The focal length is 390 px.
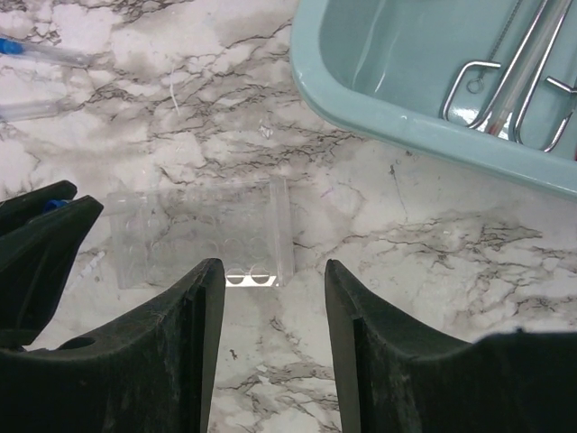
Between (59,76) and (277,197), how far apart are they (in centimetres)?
21.4

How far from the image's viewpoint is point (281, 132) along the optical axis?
0.972ft

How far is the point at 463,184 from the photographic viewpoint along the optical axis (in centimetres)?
27.5

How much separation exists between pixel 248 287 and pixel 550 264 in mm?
220

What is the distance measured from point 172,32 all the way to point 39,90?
0.133m

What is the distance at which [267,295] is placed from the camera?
0.313m

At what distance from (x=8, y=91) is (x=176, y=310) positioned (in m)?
0.356

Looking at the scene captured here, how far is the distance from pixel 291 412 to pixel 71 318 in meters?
0.214

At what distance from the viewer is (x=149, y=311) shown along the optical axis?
0.307 ft

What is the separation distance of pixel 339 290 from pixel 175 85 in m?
0.256

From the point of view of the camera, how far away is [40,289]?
0.696 ft

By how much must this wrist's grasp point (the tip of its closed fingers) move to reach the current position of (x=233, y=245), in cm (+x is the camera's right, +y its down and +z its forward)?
(-3.8, 0.4, 16.5)

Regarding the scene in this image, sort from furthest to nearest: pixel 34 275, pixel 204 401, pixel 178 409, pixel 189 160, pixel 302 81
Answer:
pixel 189 160 > pixel 34 275 > pixel 302 81 > pixel 204 401 > pixel 178 409

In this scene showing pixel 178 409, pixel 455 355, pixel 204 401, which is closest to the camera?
pixel 455 355

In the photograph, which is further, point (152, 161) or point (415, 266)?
point (152, 161)

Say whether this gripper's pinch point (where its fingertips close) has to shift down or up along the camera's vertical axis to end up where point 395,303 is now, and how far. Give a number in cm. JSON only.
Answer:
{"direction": "down", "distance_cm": 4.6}

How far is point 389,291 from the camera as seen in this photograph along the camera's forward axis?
0.294 meters

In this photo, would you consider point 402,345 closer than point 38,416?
No

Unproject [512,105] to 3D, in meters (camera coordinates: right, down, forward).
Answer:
(0.148, -0.073, 0.256)

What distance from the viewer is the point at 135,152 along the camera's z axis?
32.2 cm

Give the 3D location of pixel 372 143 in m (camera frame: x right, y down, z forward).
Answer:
(0.061, -0.053, 0.284)

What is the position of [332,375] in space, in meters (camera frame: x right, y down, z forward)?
(0.035, 0.127, 0.310)

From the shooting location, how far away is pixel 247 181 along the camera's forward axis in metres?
0.306

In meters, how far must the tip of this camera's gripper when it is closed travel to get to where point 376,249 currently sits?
0.160

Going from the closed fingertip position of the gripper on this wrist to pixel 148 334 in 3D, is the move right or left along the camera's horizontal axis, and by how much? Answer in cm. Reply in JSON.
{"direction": "left", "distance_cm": 2.3}

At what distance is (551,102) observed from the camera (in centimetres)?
25.4

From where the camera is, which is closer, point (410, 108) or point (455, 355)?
point (455, 355)
